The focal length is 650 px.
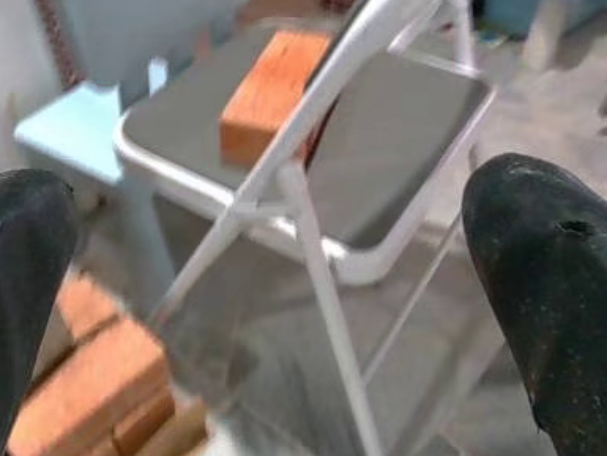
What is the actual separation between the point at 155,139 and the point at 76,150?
0.791 ft

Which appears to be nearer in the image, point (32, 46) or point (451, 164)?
point (451, 164)

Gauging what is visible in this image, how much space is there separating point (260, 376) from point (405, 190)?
415 millimetres

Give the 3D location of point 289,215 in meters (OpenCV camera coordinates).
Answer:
(-0.014, -0.013, 0.626)

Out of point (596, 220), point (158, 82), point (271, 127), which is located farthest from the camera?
point (158, 82)

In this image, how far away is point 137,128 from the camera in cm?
75.4

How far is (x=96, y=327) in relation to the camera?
2.628 feet

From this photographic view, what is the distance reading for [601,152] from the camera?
1.298 meters

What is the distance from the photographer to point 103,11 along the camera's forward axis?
0.682m

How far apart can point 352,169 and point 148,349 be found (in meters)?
0.330

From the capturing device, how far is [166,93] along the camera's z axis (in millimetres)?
799

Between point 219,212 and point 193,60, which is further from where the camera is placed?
point 193,60

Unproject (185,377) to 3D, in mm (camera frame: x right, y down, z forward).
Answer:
(-177, 222, 966)

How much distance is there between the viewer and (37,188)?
0.278 feet

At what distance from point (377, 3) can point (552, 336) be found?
1.199 ft

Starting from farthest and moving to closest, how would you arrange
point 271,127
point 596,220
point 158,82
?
point 158,82
point 271,127
point 596,220

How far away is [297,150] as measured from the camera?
1.814ft

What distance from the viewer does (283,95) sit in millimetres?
695

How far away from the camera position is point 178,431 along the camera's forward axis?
85.8cm

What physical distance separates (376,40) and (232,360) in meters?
0.652

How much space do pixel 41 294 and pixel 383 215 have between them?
587 mm

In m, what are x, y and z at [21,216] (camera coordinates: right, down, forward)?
(-0.034, -0.001, 0.075)

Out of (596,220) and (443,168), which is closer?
(596,220)
